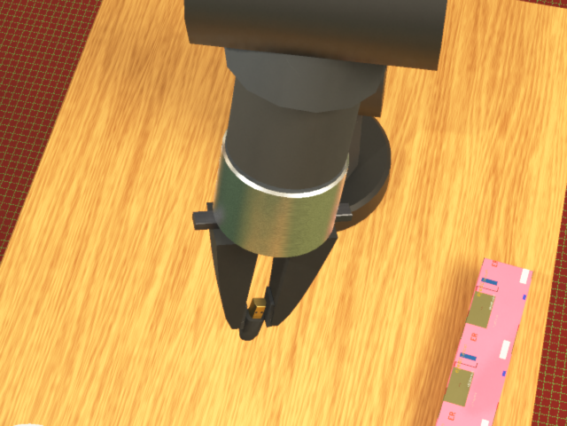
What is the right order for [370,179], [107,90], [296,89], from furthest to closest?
[107,90] → [370,179] → [296,89]

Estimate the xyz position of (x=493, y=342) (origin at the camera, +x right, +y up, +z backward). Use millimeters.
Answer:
(181, -111, -1205)

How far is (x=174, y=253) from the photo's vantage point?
129.9 centimetres

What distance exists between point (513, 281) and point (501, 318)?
1.51 inches

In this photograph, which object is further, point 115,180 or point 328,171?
point 115,180

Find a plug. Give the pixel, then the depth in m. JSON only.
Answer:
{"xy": [253, 319], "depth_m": 0.868}

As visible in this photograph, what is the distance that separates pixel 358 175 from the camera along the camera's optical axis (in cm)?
130.2

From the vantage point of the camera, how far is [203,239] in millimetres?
1307

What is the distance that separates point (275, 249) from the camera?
30.52 inches

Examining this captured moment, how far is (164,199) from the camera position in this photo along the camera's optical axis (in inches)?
52.37

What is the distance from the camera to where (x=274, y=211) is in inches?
29.66

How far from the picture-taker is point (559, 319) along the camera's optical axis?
2304 millimetres

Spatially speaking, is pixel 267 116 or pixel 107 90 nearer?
pixel 267 116

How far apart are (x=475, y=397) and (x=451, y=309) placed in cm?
11.2

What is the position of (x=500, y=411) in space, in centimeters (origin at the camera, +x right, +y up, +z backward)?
(18.9, -17.2, -121.4)

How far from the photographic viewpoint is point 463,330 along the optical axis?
1211 millimetres

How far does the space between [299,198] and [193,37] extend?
0.406 ft

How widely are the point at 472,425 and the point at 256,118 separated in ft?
1.74
